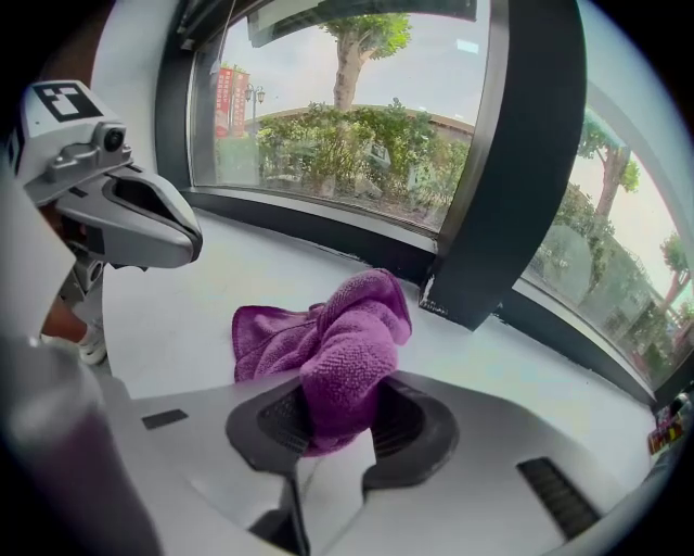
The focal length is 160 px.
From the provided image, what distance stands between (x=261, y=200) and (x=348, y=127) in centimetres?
22.6

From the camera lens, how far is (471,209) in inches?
4.78

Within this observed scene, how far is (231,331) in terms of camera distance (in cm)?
15.8

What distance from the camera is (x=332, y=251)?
10.89 inches

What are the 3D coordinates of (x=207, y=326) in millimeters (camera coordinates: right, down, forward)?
(-167, 54, 155)

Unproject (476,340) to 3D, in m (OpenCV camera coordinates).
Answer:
(0.174, 0.081, 0.185)

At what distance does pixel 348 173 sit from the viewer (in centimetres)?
28.0

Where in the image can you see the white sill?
(195, 314)

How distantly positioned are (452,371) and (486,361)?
6.0cm

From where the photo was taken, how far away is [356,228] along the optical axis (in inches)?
9.36

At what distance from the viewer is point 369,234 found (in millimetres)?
232

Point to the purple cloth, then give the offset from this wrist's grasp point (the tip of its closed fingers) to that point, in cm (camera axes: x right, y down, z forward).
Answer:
(351,327), offset (0.9, -2.7, -1.6)

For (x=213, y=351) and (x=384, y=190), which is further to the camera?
(x=384, y=190)

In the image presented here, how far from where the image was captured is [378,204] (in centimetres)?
28.6

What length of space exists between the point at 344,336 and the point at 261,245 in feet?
0.931

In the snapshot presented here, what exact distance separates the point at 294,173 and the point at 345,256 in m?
0.243

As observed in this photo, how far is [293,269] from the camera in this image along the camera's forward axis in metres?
0.250

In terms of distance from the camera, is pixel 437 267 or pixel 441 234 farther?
pixel 441 234

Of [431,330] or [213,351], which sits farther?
[431,330]
